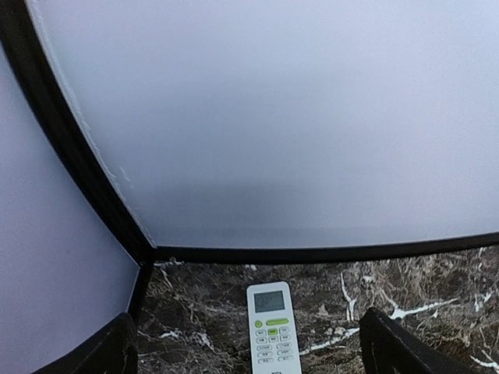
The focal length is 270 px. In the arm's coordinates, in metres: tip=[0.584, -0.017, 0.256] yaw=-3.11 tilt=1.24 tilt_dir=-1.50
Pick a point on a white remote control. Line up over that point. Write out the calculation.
White remote control: at (273, 330)
Going straight down, the gripper lands: below the image
Error right in the image ≈ 0.007 m
Error up in the image ≈ 0.063 m
Image right, in the arm's axes = (cos(yaw), sin(yaw)) = (cos(-3.11), sin(-3.11)) = (-1.000, -0.032)
Image up, in the arm's axes = (-sin(yaw), cos(yaw)) = (0.032, -1.000)
Move = error right * image right + error up * image up = 0.007 * (-1.000, -0.032) + 0.063 * (0.032, -1.000) = (-0.005, -0.063) m
Goal = tip + move = (0.584, -0.017) + (-0.005, -0.063) = (0.579, -0.080) m
Length of the move = sqrt((-0.005)^2 + (-0.063)^2) = 0.063 m
Lined up to begin with (within 0.02 m)? 0.063 >= 0.02, so no
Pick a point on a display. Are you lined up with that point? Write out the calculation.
Display: at (267, 301)
Going straight down, the gripper lands: below the image
Error right in the image ≈ 0.001 m
Error up in the image ≈ 0.102 m
Image right, in the arm's axes = (cos(yaw), sin(yaw)) = (cos(-3.11), sin(-3.11)) = (-1.000, -0.032)
Image up, in the arm's axes = (-sin(yaw), cos(yaw)) = (0.032, -1.000)
Move = error right * image right + error up * image up = 0.001 * (-1.000, -0.032) + 0.102 * (0.032, -1.000) = (0.002, -0.102) m
Goal = tip + move = (0.584, -0.017) + (0.002, -0.102) = (0.586, -0.119) m
Length of the move = sqrt(0.002^2 + (-0.102)^2) = 0.102 m
Lined up (within 0.02 m)? 0.102 >= 0.02, so no
